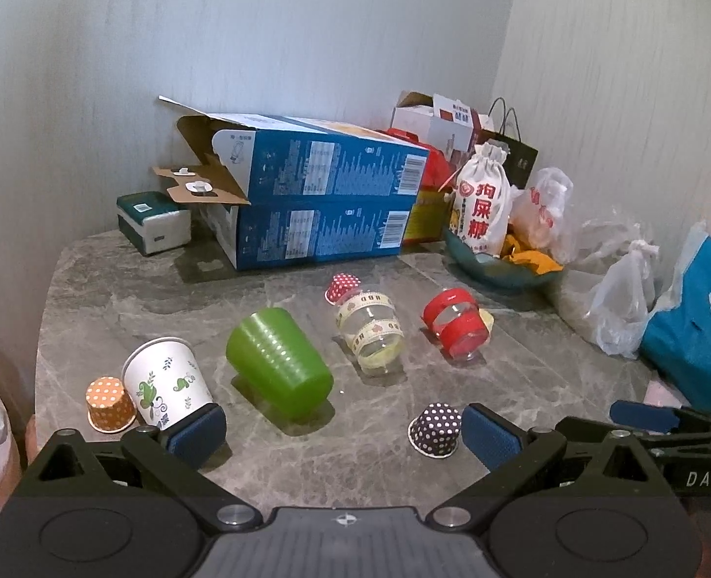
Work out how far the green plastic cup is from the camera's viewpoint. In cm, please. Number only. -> 28.9
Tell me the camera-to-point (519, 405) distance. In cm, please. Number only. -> 37.8
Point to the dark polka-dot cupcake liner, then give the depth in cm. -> (435, 429), 29.3 centimeters
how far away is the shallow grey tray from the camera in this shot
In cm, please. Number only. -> Not in this picture.
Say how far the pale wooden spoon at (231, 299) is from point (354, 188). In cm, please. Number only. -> No pale wooden spoon in view.
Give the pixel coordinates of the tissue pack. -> (152, 223)
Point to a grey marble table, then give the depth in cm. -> (293, 445), 28.2 centimeters
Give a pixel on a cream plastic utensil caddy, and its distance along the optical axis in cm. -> Not visible.
